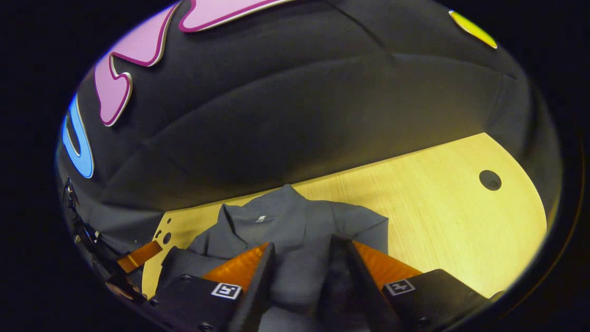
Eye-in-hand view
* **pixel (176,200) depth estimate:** 36 centimetres
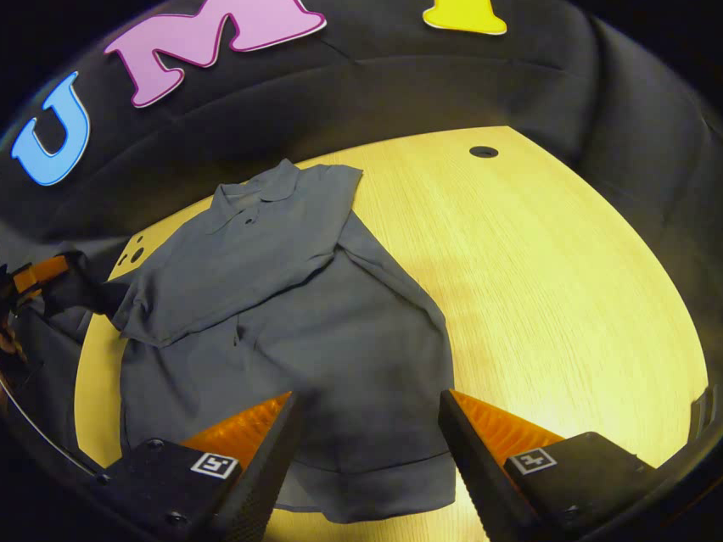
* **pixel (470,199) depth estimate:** 35 centimetres
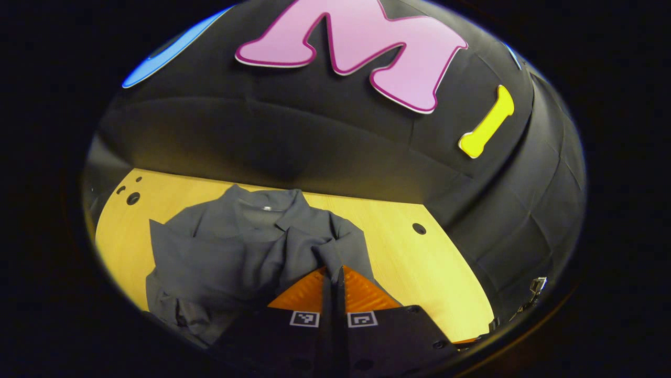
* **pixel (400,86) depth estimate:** 21 centimetres
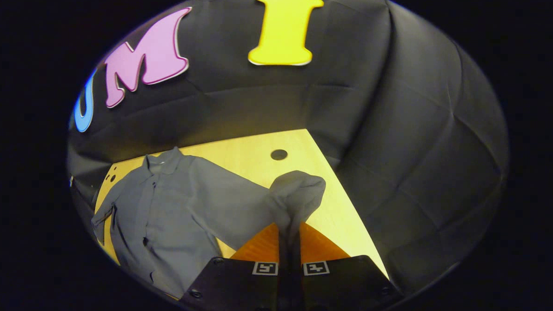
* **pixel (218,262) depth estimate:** 6 centimetres
